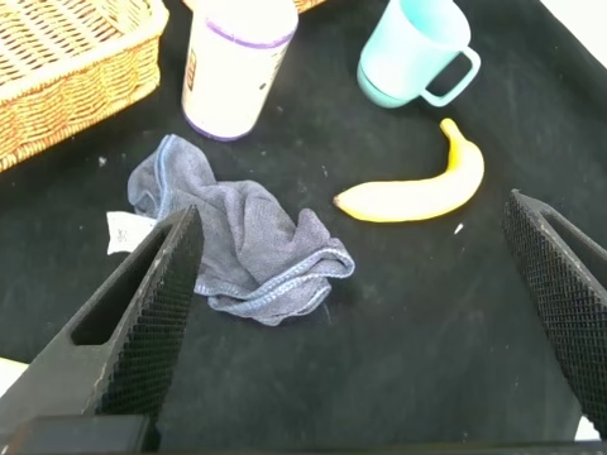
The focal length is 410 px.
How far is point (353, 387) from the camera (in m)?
0.294
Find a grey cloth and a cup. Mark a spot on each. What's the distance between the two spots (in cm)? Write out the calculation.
Grey cloth: at (272, 258), depth: about 25.6 cm
Cup: at (401, 77), depth: about 38.1 cm
Offset across the image: about 19.1 cm
Depth offset = 38.1 - 25.6 = 12.5 cm
Distance = sqrt(offset across the image^2 + depth offset^2) = sqrt(19.1^2 + 12.5^2) = 22.8 cm
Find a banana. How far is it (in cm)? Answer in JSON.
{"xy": [416, 200], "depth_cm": 35.7}
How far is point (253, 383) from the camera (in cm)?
27.2
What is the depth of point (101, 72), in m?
0.270
